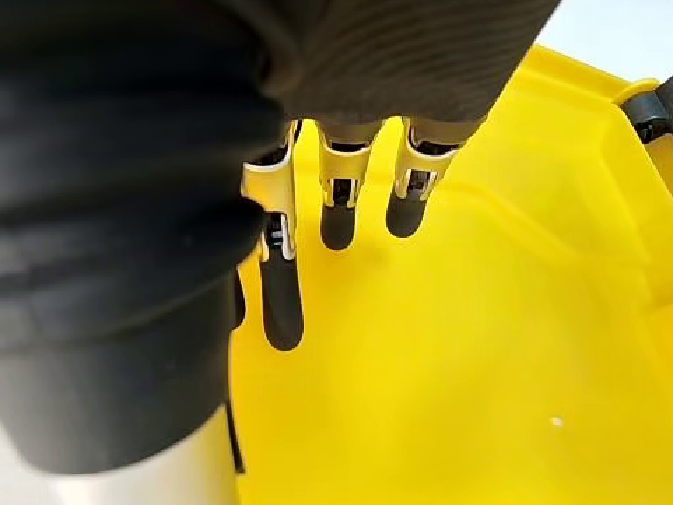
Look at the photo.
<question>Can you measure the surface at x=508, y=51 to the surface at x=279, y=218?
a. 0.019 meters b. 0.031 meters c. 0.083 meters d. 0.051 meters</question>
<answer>c</answer>
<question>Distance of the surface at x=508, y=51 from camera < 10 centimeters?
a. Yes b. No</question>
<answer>a</answer>
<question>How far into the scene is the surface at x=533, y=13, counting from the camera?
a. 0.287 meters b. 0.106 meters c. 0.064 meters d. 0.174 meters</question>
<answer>c</answer>
